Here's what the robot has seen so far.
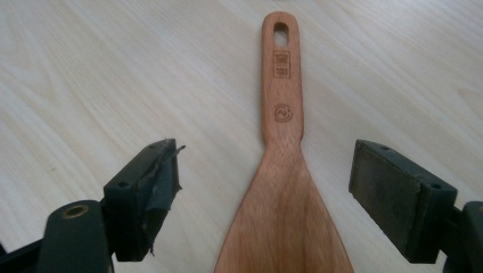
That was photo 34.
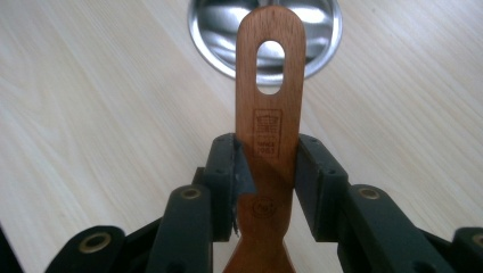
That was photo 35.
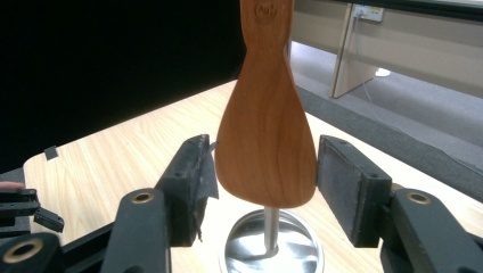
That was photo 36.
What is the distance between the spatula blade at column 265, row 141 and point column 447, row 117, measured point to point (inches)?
96.3 in

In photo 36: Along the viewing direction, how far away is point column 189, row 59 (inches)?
61.3 in

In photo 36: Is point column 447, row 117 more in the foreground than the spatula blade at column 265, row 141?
no

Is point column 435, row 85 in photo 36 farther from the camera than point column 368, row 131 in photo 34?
yes

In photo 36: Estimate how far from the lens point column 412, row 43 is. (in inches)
62.1 in

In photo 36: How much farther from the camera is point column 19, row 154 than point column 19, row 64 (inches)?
6.2 in

